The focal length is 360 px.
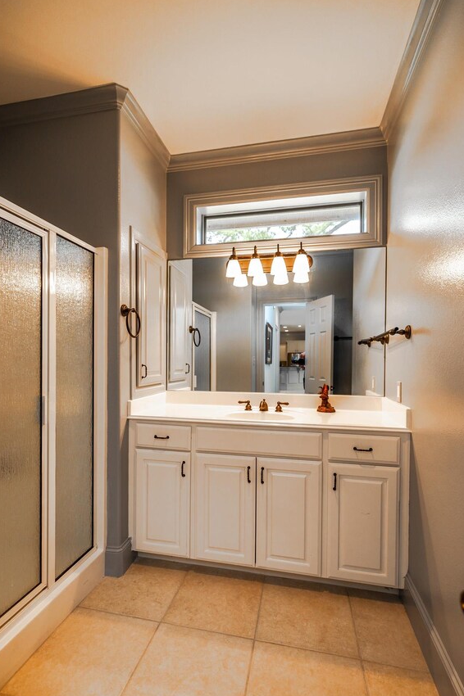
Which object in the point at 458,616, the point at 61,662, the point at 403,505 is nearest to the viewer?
the point at 458,616

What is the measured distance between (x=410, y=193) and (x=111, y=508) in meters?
2.32

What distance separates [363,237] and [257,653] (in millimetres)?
2335

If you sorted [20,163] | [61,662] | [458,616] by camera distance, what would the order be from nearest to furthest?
[458,616] < [61,662] < [20,163]

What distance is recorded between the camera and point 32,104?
213 centimetres

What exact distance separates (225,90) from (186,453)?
2031 mm

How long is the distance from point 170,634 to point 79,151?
2558mm

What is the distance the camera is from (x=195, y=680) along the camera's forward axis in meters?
1.30

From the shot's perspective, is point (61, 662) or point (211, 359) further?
point (211, 359)

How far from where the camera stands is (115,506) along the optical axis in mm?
1984

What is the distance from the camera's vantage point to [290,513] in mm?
1859

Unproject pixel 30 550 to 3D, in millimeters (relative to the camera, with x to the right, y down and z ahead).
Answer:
(-860, 868, 1478)

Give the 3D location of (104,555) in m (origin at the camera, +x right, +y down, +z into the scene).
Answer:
(-0.72, 1.18, 1.96)

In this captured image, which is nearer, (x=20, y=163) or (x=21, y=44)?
(x=21, y=44)

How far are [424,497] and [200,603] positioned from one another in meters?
1.20

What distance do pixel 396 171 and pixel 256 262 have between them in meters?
0.97

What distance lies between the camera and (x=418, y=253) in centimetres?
169

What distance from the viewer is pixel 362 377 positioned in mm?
2348

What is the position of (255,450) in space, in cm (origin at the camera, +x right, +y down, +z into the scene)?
(13, 57, 192)

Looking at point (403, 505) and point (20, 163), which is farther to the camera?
point (20, 163)

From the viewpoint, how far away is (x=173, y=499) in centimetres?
201

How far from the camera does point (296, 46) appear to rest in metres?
1.75

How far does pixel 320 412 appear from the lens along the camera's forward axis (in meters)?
2.29
